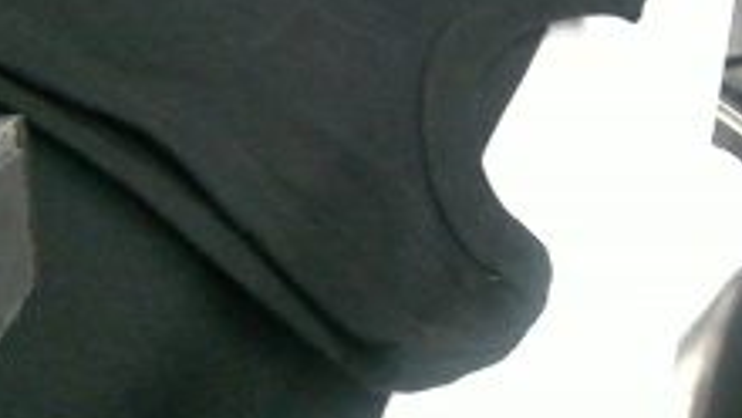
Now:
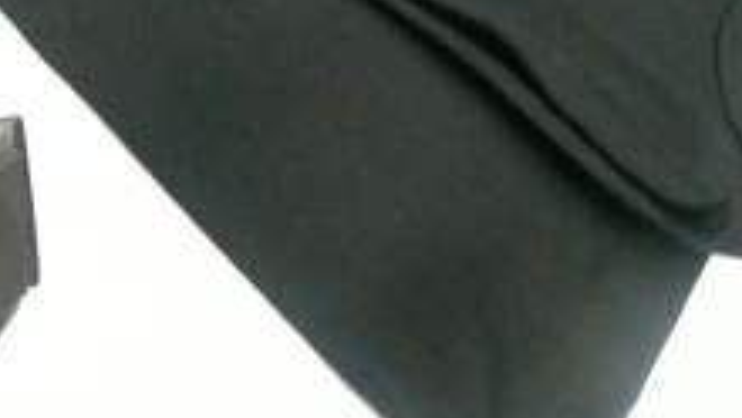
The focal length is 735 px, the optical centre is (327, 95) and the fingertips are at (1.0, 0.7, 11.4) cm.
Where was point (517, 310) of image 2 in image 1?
out of view
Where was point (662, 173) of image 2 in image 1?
[348, 283]
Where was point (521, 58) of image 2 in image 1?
[179, 160]
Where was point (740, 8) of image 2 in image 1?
[447, 41]
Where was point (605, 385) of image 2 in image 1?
out of view
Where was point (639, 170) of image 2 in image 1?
[319, 288]
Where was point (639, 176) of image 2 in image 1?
[318, 298]
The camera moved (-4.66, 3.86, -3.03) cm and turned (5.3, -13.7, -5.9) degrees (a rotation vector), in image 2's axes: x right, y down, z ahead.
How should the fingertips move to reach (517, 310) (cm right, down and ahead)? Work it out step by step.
In image 1: out of view, so can't triangulate
Estimated depth ≈ 15.8 cm
Right of the camera = (x - centre x) · depth / focal length = (517 - 327) · 15.8 / 735 = 4.1 cm
Down from the camera = (y - centre y) · depth / focal length = (310 - 95) · 15.8 / 735 = 4.6 cm
Offset = (right, down, depth) - fingertips = (4.1, 4.6, 15.8) - (1.0, 0.7, 11.4) = (3.1, 3.9, 4.4) cm
Between the fingers? no
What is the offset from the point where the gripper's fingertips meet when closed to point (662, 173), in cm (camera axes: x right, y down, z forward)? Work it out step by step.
In image 1: (348, 283)
Lens distortion: small
Corrected for the turn = (348, 283) rotated by (-5.3, 13.7, 5.9) degrees = (507, 376)
Disparity in y = 376 - 173 = 203 px
Pixels from centre = 376 - 95 = 281 px
Depth = (focal length · move down - pixels from centre · move ahead) / disparity = (735 · 3.86 - 281 · (-3.03)) / 203 = (2837.1 - (-851.43)) / 203 = 3688.53 / 203 = 18.2 cm
Right of the camera = (x - centre x) · depth / focal length = (662 - 327) · 18.2 / 735 = 8.3 cm
Down from the camera = (y - centre y) · depth / focal length = (173 - 95) · 18.2 / 735 = 1.9 cm
Offset = (right, down, depth) - fingertips = (8.3, 1.9, 18.2) - (1.0, 0.7, 11.4) = (7.3, 1.2, 6.8) cm
Between the fingers? no
